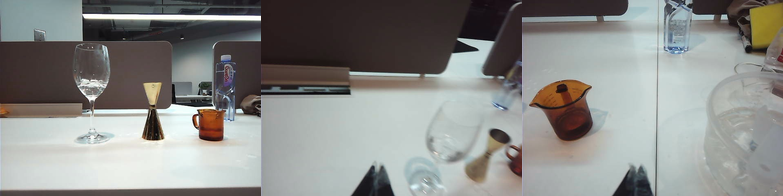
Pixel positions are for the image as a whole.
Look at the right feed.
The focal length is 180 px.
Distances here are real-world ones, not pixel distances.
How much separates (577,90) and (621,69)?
153 mm

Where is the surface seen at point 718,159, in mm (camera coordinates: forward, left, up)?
(211, -72, -71)

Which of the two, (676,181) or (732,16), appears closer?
(676,181)

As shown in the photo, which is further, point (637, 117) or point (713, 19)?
point (713, 19)

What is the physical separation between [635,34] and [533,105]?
0.395 m

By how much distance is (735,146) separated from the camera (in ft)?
0.563

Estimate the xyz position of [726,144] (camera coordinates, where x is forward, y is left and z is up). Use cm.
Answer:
(17.6, -6.7, -4.5)

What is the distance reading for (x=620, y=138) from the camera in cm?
25.1

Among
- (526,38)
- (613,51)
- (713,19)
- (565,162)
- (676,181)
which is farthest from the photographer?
(713,19)

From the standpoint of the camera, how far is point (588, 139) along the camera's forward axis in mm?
251

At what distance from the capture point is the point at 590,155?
0.231m

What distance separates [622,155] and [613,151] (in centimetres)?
1.4

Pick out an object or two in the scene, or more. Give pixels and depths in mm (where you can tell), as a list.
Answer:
- yellow sponge (766,24): 429 mm
- marker (746,42): 456 mm
- large clear plastic bowl (746,135)
- amber cup (564,110): 215 mm

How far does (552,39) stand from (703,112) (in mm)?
478

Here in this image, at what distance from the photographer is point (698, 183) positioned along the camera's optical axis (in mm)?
201

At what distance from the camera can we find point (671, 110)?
29.2 cm

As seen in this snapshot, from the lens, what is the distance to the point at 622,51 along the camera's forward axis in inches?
18.11

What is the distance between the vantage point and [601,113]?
0.290 meters
